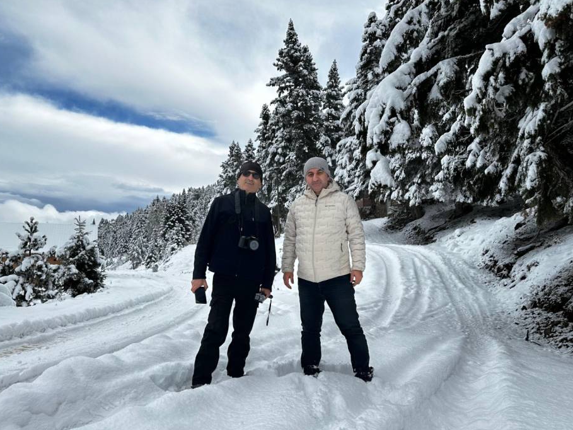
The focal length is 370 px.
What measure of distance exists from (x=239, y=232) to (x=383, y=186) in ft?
10.6

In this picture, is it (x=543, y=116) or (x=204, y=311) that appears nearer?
(x=543, y=116)

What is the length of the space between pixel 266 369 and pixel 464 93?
5.12 m

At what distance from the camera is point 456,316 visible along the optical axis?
780 centimetres

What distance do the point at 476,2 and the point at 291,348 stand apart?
5.45m

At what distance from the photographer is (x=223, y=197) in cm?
374

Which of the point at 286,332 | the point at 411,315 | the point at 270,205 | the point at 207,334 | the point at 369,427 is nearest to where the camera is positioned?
the point at 369,427

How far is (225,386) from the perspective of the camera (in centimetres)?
303

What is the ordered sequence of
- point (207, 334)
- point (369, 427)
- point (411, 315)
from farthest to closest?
1. point (411, 315)
2. point (207, 334)
3. point (369, 427)

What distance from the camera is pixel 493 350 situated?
205 inches

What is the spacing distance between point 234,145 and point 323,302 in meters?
43.1

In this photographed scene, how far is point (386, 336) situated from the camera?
5714 millimetres

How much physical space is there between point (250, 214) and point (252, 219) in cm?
6

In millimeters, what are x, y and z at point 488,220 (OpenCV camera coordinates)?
(10387, 286, 19109)

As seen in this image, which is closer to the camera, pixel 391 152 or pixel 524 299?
pixel 391 152

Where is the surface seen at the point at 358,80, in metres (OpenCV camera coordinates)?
(4.45, -8.28, 22.96)

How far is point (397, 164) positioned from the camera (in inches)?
784

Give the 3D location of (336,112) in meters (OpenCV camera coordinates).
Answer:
(4.34, -8.86, 32.15)

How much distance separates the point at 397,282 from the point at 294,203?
797 cm

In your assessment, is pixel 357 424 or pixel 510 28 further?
pixel 510 28

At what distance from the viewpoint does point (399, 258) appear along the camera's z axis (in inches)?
579

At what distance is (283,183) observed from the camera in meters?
28.6

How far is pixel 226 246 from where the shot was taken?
11.8ft
